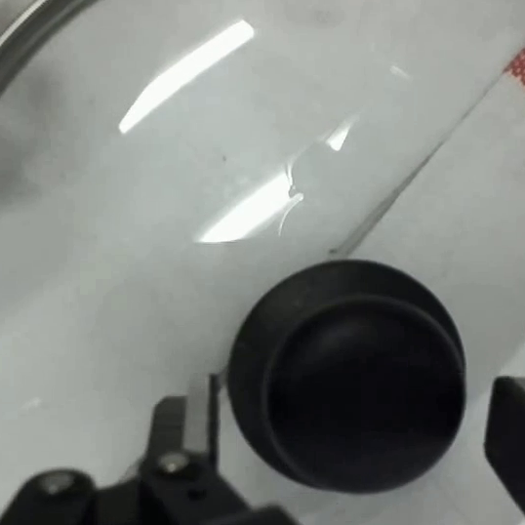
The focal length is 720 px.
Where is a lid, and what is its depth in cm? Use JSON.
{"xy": [343, 195], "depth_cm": 20.9}
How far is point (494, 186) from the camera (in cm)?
20.8
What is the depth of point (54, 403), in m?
0.218
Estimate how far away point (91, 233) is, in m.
0.210
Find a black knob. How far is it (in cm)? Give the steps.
Position in the image: (348, 349)
Edges: (228, 376), (464, 376)
Span in the image = 464 - 228 = 236 px
True span ≈ 6.2 cm
Depth = focal length * true span / span in the image = 720 * 6.2 / 236 = 18.9 cm
